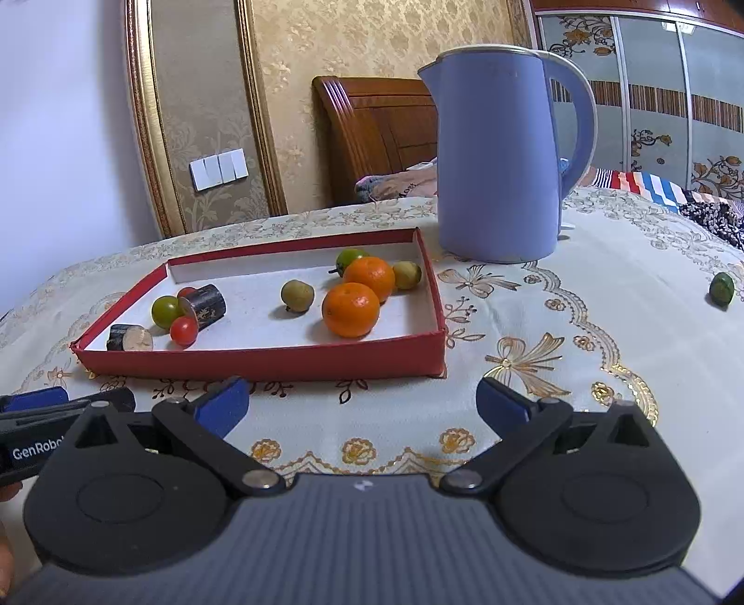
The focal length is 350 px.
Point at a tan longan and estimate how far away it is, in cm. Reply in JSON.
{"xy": [297, 294], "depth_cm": 29.6}
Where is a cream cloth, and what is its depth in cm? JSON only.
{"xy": [558, 354], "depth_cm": 21.3}
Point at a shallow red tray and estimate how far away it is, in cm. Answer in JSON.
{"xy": [260, 361], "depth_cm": 21.8}
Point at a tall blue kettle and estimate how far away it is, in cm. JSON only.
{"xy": [500, 154], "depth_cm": 31.2}
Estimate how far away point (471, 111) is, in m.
0.31
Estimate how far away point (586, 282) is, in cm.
29.0
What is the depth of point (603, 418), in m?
0.07
